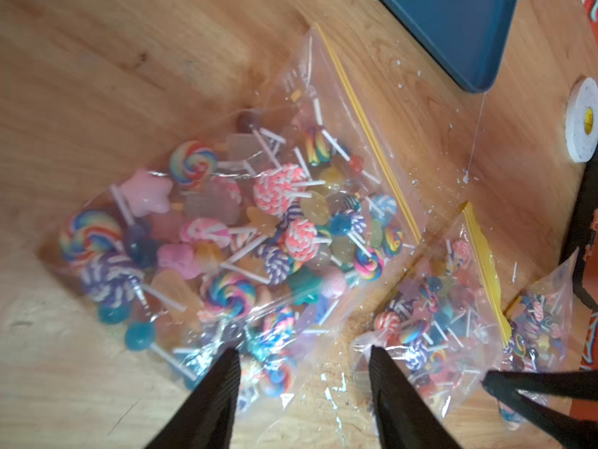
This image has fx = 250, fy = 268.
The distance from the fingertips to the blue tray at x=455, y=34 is 30.1 centimetres.
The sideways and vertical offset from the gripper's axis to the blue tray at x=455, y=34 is 14.9 centimetres right and 12.6 centimetres up.
